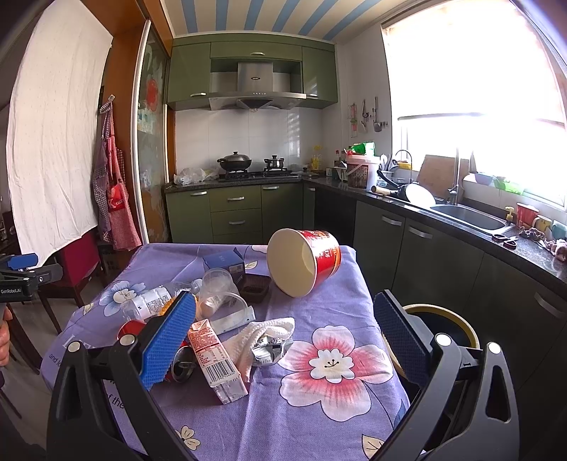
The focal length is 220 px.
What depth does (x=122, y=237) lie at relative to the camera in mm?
1171

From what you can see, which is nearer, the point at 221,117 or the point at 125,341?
the point at 125,341

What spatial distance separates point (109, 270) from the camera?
1.737 meters

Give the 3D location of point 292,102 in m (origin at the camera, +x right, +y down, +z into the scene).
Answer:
(0.112, -1.366, 1.974)

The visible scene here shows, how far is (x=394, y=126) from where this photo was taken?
4.763 ft

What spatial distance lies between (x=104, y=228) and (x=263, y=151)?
5.951ft

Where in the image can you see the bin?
(443, 326)

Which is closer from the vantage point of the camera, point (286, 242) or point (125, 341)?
point (125, 341)

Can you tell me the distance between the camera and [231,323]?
1.087ft

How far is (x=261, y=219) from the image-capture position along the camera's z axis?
2.029 metres

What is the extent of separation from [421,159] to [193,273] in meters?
1.647

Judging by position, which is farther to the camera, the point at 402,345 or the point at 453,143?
the point at 453,143

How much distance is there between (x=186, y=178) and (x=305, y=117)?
1538mm

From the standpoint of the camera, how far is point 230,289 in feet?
1.139

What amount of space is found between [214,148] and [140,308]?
7.344 ft

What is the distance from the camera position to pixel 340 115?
2.045 metres

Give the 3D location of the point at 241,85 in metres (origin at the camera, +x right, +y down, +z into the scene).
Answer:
(-0.398, -1.478, 1.789)

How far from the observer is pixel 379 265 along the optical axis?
1060mm
